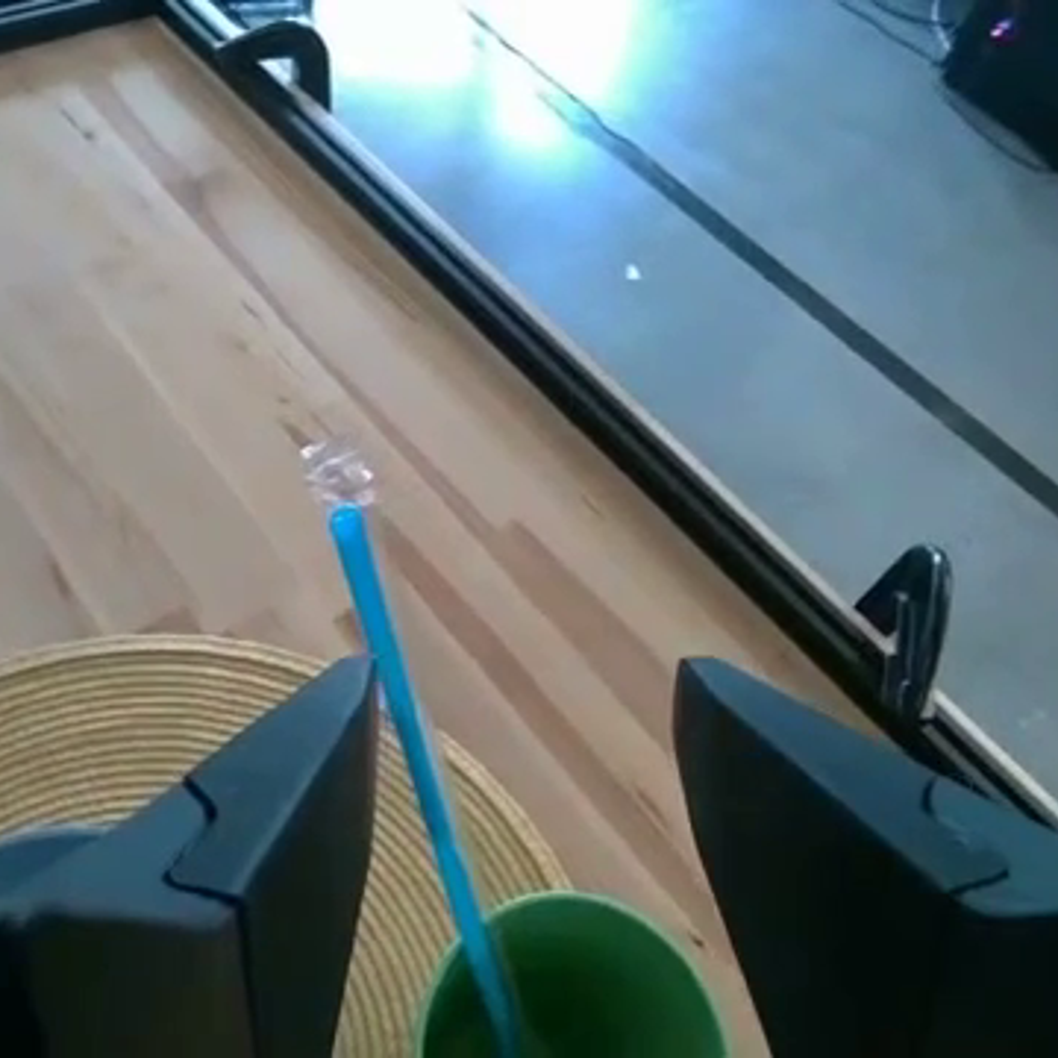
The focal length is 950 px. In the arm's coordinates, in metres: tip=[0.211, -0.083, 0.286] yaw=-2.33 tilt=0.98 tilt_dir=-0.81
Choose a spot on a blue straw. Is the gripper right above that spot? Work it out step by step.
Blue straw: at (462, 883)
Where the gripper would land: (438, 992)
Offset right in the image ≈ 0.004 m
Offset up in the image ≈ 0.020 m
Image right, in the arm's axes = (cos(yaw), sin(yaw)) = (cos(-2.33), sin(-2.33)) = (-0.688, -0.725)
Image up, in the arm's axes = (-sin(yaw), cos(yaw)) = (0.725, -0.688)
Move = offset right × image right + offset up × image up = 0.004 × (-0.688, -0.725) + 0.020 × (0.725, -0.688) = (0.012, -0.017) m
Goal = tip + move = (0.211, -0.083) + (0.012, -0.017) = (0.223, -0.100) m
Distance to move = √(0.012² + (-0.017)²) = 0.021 m
Lined up (within 0.02 m)? 0.021 ≥ 0.02, so no
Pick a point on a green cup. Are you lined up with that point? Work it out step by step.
Green cup: at (612, 994)
Where the gripper would land: (438, 992)
Offset right in the image ≈ 0.057 m
Offset up in the image ≈ 0.006 m
Image right, in the arm's axes = (cos(yaw), sin(yaw)) = (cos(-2.33), sin(-2.33)) = (-0.688, -0.725)
Image up, in the arm's axes = (-sin(yaw), cos(yaw)) = (0.725, -0.688)
Move = offset right × image right + offset up × image up = 0.057 × (-0.688, -0.725) + 0.006 × (0.725, -0.688) = (-0.035, -0.045) m
Goal = tip + move = (0.211, -0.083) + (-0.035, -0.045) = (0.176, -0.128) m
Distance to move = √((-0.035)² + (-0.045)²) = 0.057 m
Lined up (within 0.02 m)? 0.057 ≥ 0.02, so no
